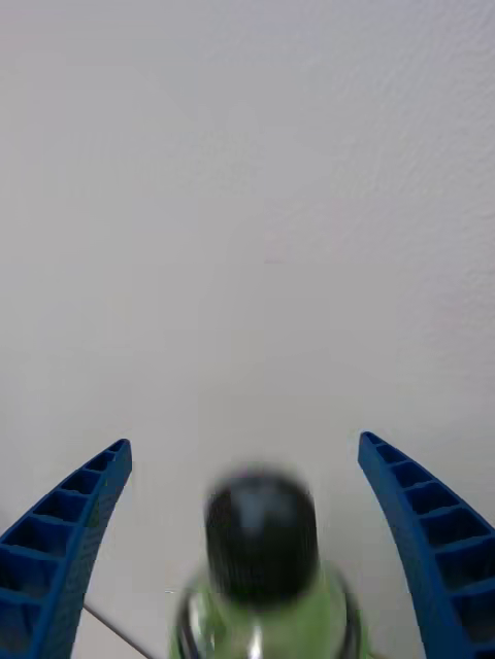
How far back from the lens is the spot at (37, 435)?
about 46.5 centimetres
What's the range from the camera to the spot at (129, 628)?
about 49.1 centimetres
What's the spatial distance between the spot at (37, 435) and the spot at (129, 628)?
about 26.5 centimetres
